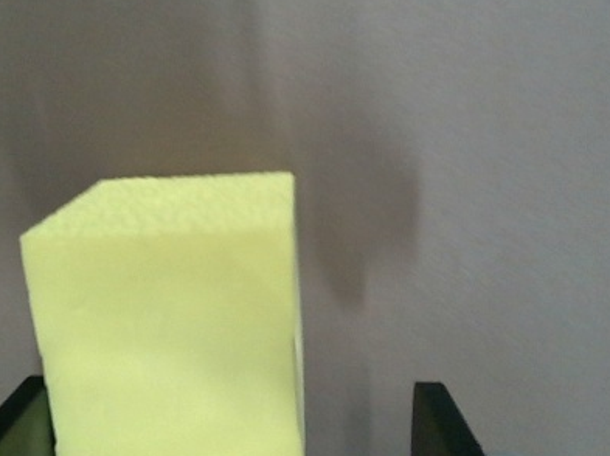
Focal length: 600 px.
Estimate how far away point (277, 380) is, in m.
0.128
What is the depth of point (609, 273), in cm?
18.4
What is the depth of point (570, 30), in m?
0.172
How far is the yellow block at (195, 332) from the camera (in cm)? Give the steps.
True size ≈ 5.6 cm
Endpoints: (38, 339), (298, 329)
Size in the image = √((298 - 38)² + (339 - 329)²) = 260 px
Depth = focal length · true size / size in the image = 600 · 5.6 / 260 = 12.9 cm
